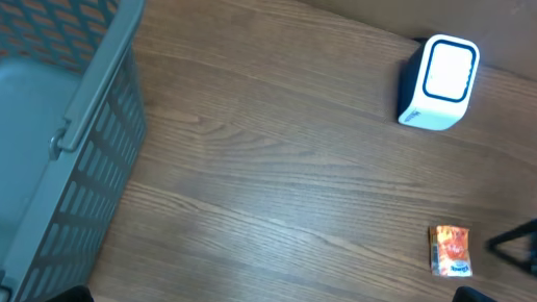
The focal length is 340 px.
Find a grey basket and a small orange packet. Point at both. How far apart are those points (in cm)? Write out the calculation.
Grey basket: pixel (39, 126), depth ≈ 47.2 cm
Small orange packet: pixel (448, 236), depth ≈ 51.0 cm
Difference across the image ≈ 61.7 cm
Depth difference = 51.0 − 47.2 = 3.8 cm
Straight-line distance = √(difference across the image² + depth difference²) = √(61.7² + 3.8²) = 61.8 cm
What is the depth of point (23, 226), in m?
0.226
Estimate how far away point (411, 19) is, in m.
0.561
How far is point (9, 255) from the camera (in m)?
0.220
